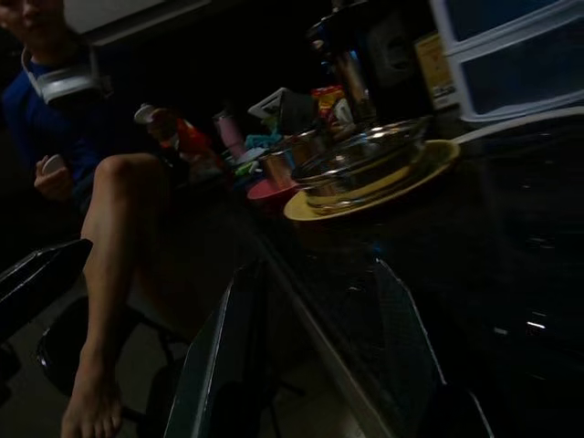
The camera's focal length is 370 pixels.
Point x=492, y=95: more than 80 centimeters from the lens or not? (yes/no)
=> No.
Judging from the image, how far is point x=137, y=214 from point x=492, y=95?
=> 72.9 centimeters.
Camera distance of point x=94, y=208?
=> 80.8 centimeters.
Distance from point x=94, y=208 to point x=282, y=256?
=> 61.4 centimeters.
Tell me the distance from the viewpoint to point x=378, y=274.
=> 10.9 centimeters.
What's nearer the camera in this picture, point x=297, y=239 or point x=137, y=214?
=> Point x=297, y=239.
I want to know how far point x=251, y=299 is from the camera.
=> 8.5 centimeters.
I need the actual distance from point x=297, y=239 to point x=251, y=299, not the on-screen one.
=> 30.7 centimeters.
